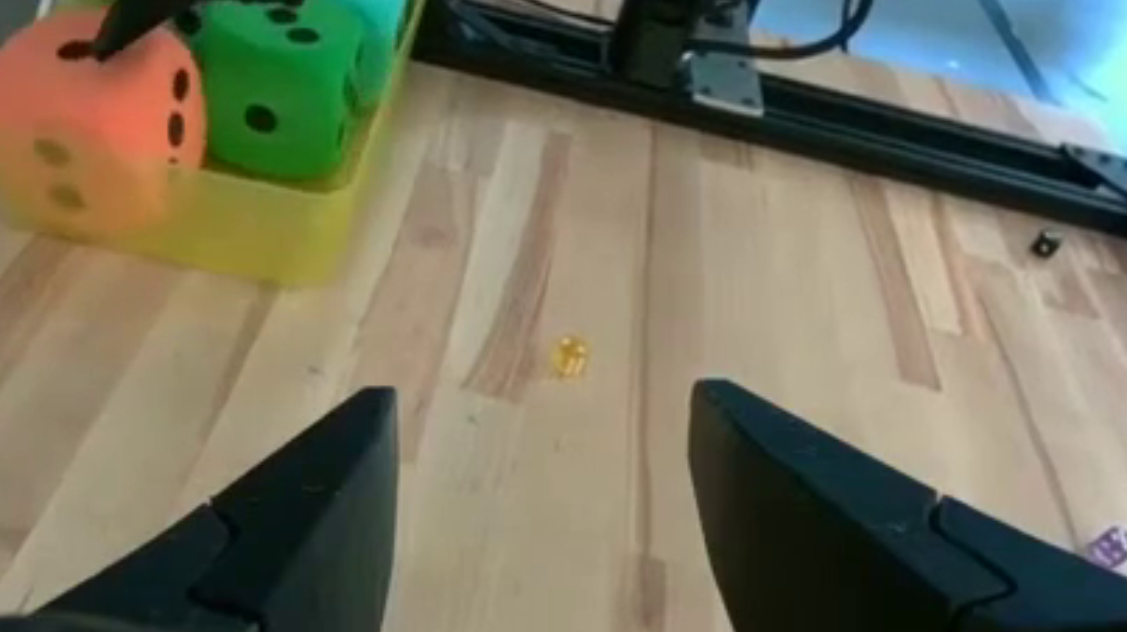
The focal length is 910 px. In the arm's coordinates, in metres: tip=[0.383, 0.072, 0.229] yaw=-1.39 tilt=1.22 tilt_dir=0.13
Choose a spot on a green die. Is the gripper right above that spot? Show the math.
Green die: at (286, 76)
Where the gripper would land: below the image
Error right in the image ≈ -0.085 m
Error up in the image ≈ 0.340 m
Image right, in the arm's axes = (cos(yaw), sin(yaw)) = (cos(-1.39), sin(-1.39)) = (0.180, -0.984)
Image up, in the arm's axes = (-sin(yaw), cos(yaw)) = (0.984, 0.180)
Move = error right × image right + error up × image up = -0.085 × (0.180, -0.984) + 0.340 × (0.984, 0.180) = (0.319, 0.145) m
Goal = tip + move = (0.383, 0.072) + (0.319, 0.145) = (0.702, 0.217) m
Length of the move = √(0.319² + 0.145²) = 0.350 m
Lined up (within 0.02 m)? 0.350 ≥ 0.02, so no
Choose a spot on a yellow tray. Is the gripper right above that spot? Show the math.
Yellow tray: at (272, 216)
Where the gripper would land: below the image
Error right in the image ≈ -0.080 m
Error up in the image ≈ 0.266 m
Image right, in the arm's axes = (cos(yaw), sin(yaw)) = (cos(-1.39), sin(-1.39)) = (0.180, -0.984)
Image up, in the arm's axes = (-sin(yaw), cos(yaw)) = (0.984, 0.180)
Move = error right × image right + error up × image up = -0.080 × (0.180, -0.984) + 0.266 × (0.984, 0.180) = (0.247, 0.127) m
Goal = tip + move = (0.383, 0.072) + (0.247, 0.127) = (0.630, 0.199) m
Length of the move = √(0.247² + 0.127²) = 0.278 m
Lined up (within 0.02 m)? 0.278 ≥ 0.02, so no
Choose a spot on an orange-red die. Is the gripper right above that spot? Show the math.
Orange-red die: at (90, 124)
Where the gripper would land: below the image
Error right in the image ≈ -0.161 m
Error up in the image ≈ 0.276 m
Image right, in the arm's axes = (cos(yaw), sin(yaw)) = (cos(-1.39), sin(-1.39)) = (0.180, -0.984)
Image up, in the arm's axes = (-sin(yaw), cos(yaw)) = (0.984, 0.180)
Move = error right × image right + error up × image up = -0.161 × (0.180, -0.984) + 0.276 × (0.984, 0.180) = (0.243, 0.208) m
Goal = tip + move = (0.383, 0.072) + (0.243, 0.208) = (0.626, 0.280) m
Length of the move = √(0.243² + 0.208²) = 0.320 m
Lined up (within 0.02 m)? 0.320 ≥ 0.02, so no
